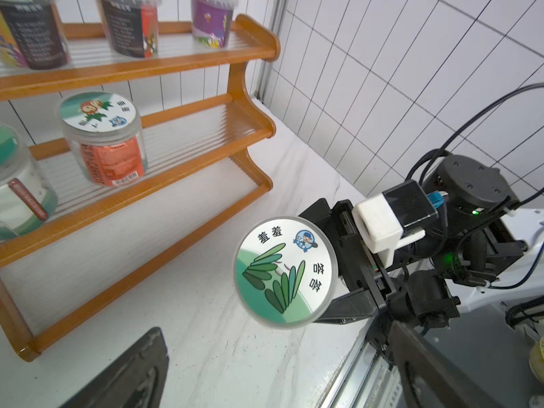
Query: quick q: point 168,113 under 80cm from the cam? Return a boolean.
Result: true
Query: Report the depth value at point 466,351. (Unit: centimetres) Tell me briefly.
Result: Point 466,351 sits about 50.4cm away.
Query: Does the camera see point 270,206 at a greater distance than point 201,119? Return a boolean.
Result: true
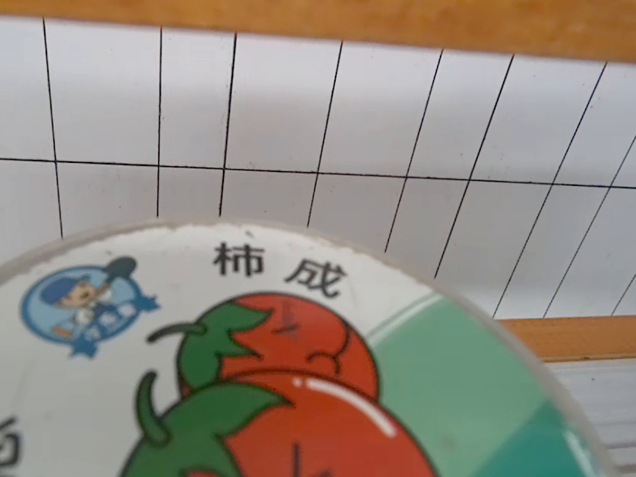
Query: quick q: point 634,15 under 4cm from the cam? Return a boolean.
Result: false
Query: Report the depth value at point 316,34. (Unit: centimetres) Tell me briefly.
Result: Point 316,34 sits about 6.1cm away.
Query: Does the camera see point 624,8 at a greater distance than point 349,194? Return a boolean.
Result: false
